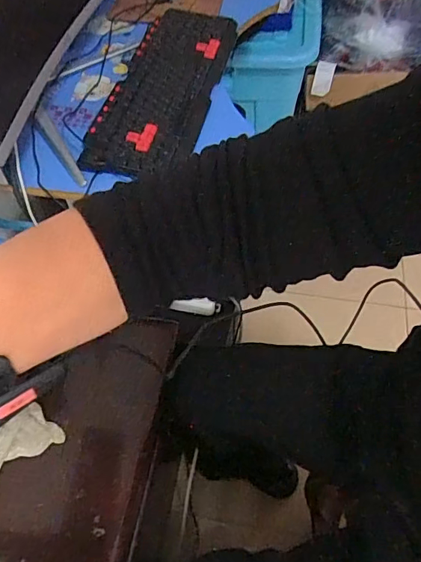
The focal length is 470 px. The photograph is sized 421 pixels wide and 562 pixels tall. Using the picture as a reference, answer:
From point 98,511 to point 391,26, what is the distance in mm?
1492

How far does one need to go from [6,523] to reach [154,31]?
2.601ft

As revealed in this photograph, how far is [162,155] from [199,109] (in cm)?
13.0

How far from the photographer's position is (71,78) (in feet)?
2.593

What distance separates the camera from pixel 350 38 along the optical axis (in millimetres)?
1389

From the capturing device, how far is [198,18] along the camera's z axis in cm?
85.7

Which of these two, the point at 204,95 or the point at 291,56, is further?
the point at 291,56

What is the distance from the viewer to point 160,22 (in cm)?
84.9

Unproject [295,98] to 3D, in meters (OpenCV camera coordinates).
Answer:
(0.241, -0.521, 1.317)

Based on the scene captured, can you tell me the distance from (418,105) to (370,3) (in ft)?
4.569

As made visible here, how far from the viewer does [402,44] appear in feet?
4.593

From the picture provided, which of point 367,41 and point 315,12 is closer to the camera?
point 315,12

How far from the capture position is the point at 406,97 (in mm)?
249

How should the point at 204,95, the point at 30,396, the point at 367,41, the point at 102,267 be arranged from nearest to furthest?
the point at 102,267 → the point at 30,396 → the point at 204,95 → the point at 367,41

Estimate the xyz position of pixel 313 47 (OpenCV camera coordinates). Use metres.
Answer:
(0.267, -0.603, 1.186)

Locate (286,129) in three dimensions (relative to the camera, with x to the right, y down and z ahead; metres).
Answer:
(0.044, -0.088, 0.269)

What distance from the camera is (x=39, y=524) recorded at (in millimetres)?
596

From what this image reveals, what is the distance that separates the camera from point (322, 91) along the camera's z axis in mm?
1487

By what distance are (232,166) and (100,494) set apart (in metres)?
0.513

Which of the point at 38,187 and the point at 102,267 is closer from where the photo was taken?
the point at 102,267

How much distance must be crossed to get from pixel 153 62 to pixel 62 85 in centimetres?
15.6

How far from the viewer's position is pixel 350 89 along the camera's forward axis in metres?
1.492

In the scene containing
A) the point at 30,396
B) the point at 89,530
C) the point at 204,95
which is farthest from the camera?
the point at 204,95
